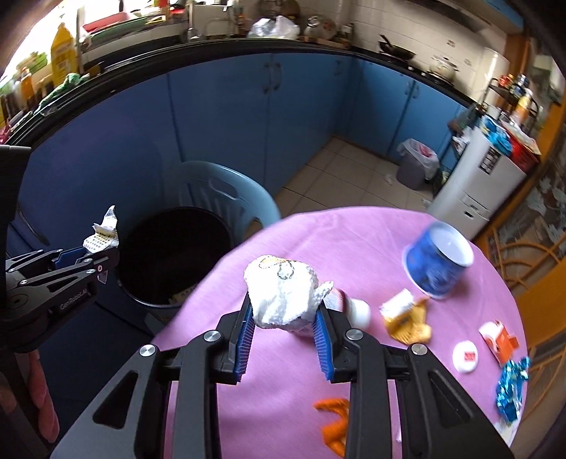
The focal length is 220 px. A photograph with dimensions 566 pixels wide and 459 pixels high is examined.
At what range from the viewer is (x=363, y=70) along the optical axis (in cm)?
112.5

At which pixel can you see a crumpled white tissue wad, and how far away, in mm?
(283,293), 100 mm

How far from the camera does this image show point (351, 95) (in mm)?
1325

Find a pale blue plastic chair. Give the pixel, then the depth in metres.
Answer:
[226, 197], 0.400 metres

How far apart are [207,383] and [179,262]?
0.498m

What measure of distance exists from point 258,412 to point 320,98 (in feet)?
4.156

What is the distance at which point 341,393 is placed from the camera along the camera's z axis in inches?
6.04

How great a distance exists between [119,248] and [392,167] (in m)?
1.807

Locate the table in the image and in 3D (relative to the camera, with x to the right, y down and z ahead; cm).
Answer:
(318,232), at (4.4, -0.8, 25.9)

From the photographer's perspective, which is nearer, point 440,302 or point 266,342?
point 266,342

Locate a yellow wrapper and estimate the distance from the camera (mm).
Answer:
(407, 316), 190 mm

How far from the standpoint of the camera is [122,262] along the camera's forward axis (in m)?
0.312

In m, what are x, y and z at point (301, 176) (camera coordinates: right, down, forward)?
(0.124, -0.395, 1.311)

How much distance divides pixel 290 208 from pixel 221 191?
76.2cm

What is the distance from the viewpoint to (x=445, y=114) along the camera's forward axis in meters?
1.018

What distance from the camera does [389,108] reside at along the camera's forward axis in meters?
1.242

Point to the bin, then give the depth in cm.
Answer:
[170, 261], 47.2 cm

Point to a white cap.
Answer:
(465,357)

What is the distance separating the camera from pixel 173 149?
406mm

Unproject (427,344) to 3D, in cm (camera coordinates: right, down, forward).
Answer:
(16.0, 11.5, 18.0)

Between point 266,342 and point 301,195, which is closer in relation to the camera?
point 266,342

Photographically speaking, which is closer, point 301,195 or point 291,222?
point 291,222

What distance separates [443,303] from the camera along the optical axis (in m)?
0.208
